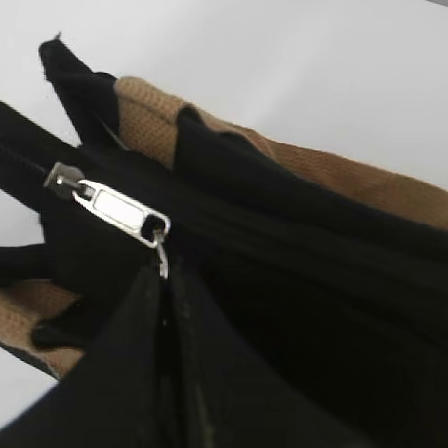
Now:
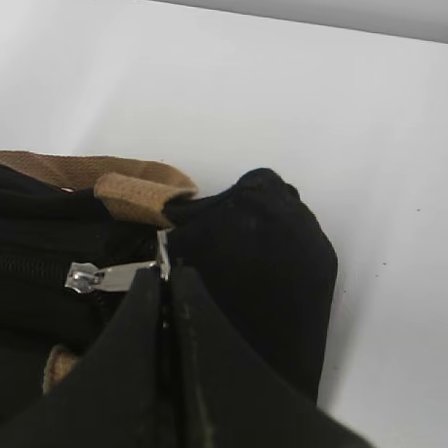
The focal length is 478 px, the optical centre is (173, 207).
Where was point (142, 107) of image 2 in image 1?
[291, 91]
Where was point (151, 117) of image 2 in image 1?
[301, 105]
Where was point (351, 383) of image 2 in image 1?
out of view
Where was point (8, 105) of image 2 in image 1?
[127, 55]
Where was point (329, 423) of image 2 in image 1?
on the gripper
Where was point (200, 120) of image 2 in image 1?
[365, 122]
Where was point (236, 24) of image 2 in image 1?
[438, 17]
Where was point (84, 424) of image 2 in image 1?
on the gripper
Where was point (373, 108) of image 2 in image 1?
out of view
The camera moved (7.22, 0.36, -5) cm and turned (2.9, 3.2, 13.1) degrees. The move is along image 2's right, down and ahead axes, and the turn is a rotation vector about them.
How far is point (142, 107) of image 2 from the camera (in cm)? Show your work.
In image 1: (291, 91)
Lens distortion: small
Without the rotation = (291, 91) rotated by (-2.9, -3.2, -13.1) degrees = (236, 97)
Disparity in x = 236 − 142 = 94 px
Pixels from centre = 236 − 173 = 63 px
Depth = (focal length × move right − pixels from centre × move ahead) / disparity = (478 × 7.22 − 63 × (-5)) / 94 = (3451.16 − (-315)) / 94 = 3766.16 / 94 = 40.1 cm
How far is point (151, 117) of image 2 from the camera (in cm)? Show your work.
In image 1: (301, 105)
Lens distortion: small
Without the rotation = (301, 105) rotated by (-2.9, -3.2, -13.1) degrees = (249, 108)
Disparity in x = 249 − 151 = 98 px
Pixels from centre = 249 − 173 = 76 px
Depth = (focal length × move right − pixels from centre × move ahead) / disparity = (478 × 7.22 − 76 × (-5)) / 98 = (3451.16 − (-380)) / 98 = 3831.16 / 98 = 39.1 cm
